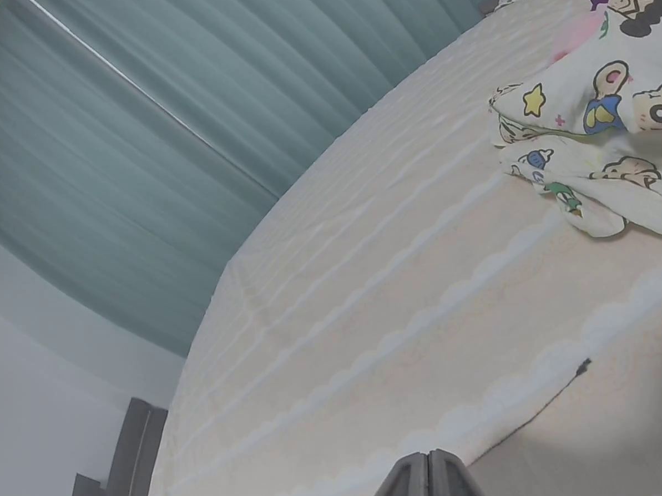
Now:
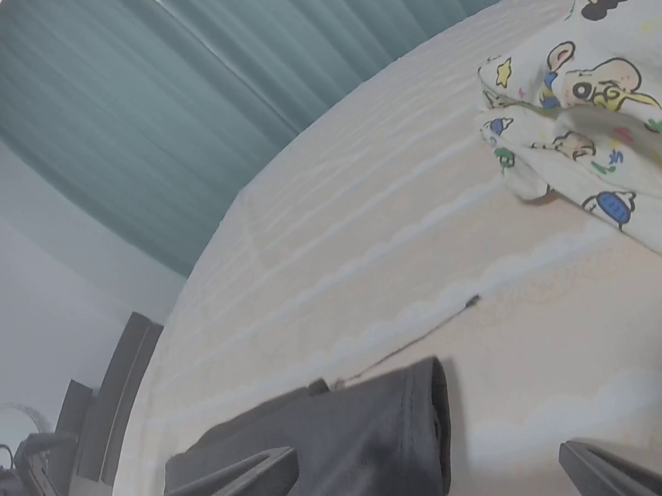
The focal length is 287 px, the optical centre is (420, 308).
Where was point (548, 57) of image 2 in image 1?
[594, 79]
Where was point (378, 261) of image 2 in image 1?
[432, 330]
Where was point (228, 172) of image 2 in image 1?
[212, 245]
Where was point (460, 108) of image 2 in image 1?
[468, 146]
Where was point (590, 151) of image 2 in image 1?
[655, 176]
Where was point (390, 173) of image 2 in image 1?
[409, 226]
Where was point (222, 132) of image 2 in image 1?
[201, 205]
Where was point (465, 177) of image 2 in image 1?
[509, 219]
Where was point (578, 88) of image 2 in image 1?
[656, 111]
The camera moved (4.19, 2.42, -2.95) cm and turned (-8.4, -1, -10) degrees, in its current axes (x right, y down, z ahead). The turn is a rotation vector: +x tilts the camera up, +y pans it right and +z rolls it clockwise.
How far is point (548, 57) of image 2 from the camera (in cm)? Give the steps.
Match in image 1: (594, 79)
Lens distortion: too large to triangulate
Depth by eye ≈ 12.1 cm
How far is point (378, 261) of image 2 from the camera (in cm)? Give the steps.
Match in image 1: (432, 330)
Lens distortion: small
Without the rotation = (432, 330) rotated by (8.4, 1, 10) degrees = (437, 290)
Shift in x = 437 − 378 = 59 px
Pixels from centre = 437 − 420 = 17 px
Depth = (focal length × move right − pixels from centre × move ahead) / shift = (287 × 4.19 − 17 × (-2.95)) / 59 = (1202.53 − (-50.15)) / 59 = 1252.68 / 59 = 21.2 cm
